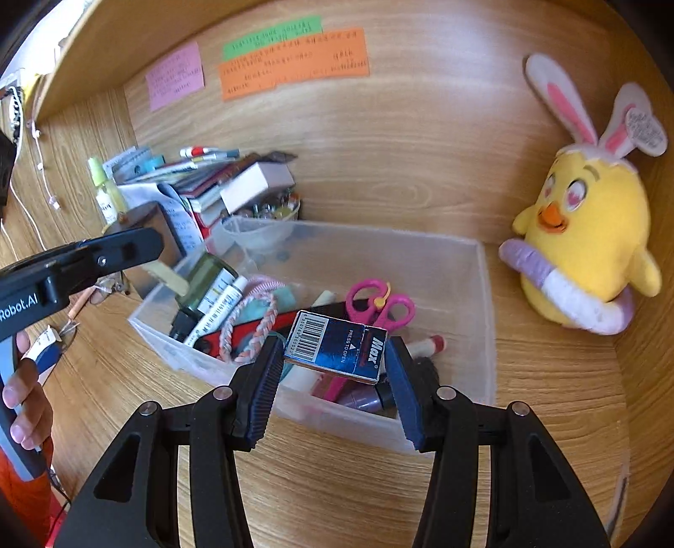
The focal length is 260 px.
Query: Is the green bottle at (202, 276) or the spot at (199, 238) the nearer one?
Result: The closer one is the green bottle at (202, 276).
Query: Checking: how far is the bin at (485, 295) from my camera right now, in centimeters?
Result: It's about 14.9 cm away.
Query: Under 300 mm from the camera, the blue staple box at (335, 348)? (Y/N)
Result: Y
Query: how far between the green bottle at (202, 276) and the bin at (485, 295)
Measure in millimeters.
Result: Best guess: 219 mm.
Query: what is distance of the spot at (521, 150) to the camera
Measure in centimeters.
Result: 21.4 cm from the camera.
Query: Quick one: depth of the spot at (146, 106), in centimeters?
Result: Somewhere near 31.0 cm.
